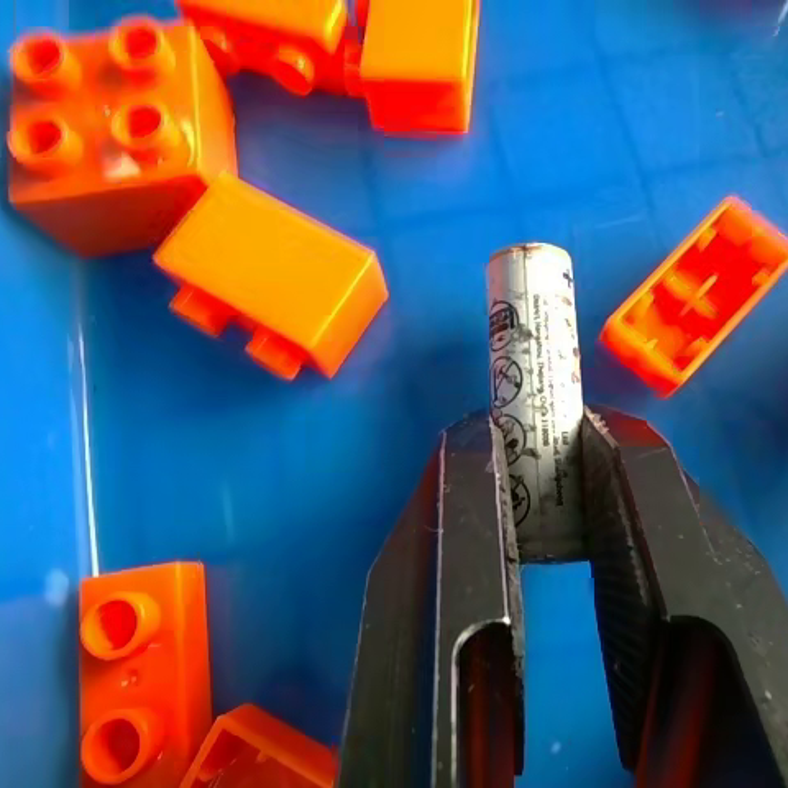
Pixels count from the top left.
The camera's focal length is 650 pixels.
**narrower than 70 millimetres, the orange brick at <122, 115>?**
yes

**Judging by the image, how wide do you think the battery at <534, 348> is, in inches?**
0.5 inches

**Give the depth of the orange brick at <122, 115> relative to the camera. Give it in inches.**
4.1 inches

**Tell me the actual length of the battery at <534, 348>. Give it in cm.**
4.7 centimetres

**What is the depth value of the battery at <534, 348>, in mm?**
95 millimetres

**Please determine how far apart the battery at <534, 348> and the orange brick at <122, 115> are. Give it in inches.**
3.1 inches

